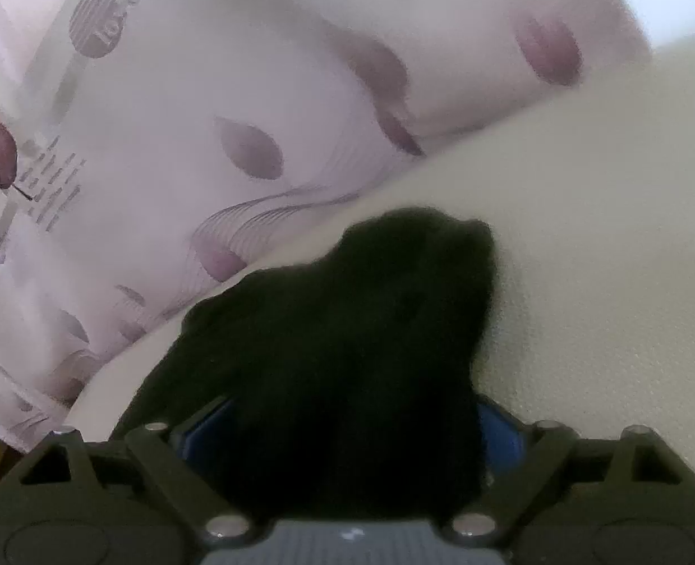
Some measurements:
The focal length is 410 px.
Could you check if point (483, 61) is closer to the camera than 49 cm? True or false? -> true
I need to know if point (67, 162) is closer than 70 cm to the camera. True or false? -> true
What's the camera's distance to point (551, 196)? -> 22.2 cm
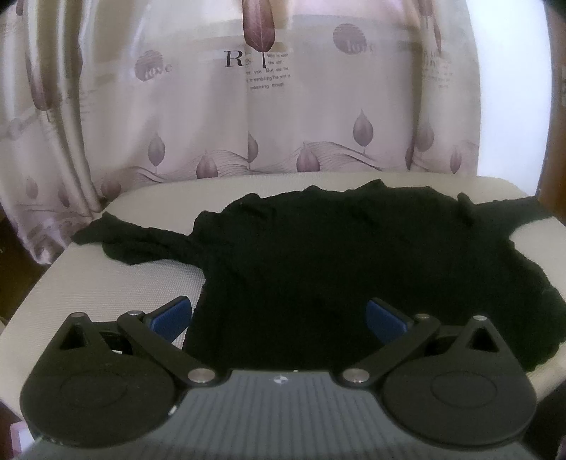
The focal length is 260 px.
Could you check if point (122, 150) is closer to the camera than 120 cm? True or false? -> true
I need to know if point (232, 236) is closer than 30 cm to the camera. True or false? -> false
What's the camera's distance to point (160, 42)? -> 45.8 cm
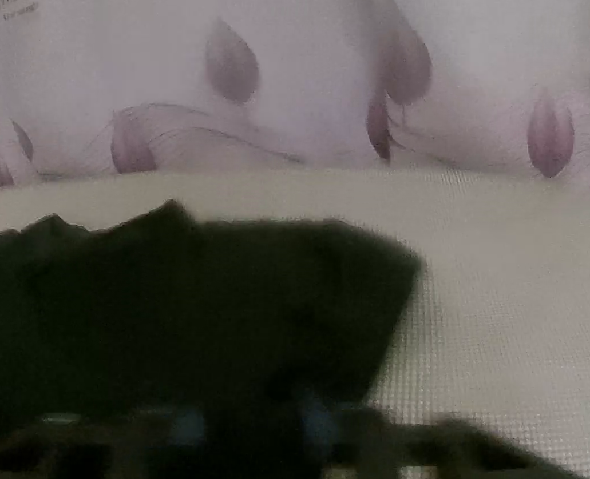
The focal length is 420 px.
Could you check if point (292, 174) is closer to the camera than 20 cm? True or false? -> false
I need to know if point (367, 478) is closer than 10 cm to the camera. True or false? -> true
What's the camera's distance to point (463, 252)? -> 25.9 cm
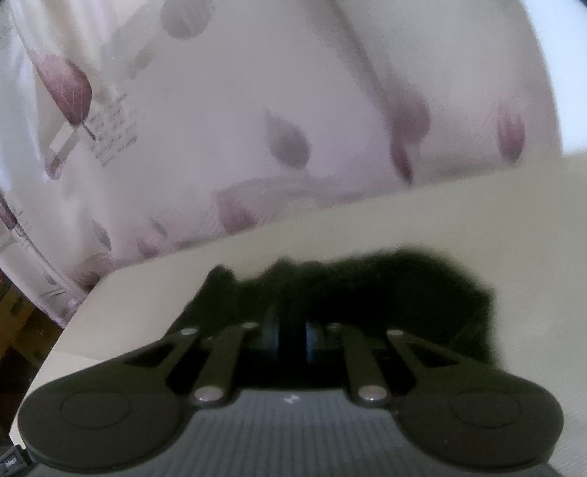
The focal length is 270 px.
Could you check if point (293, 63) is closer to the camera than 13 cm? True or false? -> false
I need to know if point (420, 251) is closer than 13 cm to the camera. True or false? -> false
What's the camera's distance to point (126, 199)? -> 45.9 cm
